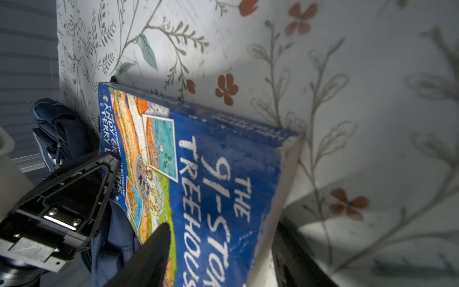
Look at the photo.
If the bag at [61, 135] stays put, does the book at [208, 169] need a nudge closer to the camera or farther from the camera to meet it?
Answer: farther
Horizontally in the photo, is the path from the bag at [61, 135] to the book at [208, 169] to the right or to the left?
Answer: right
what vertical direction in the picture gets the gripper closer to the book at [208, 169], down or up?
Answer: up
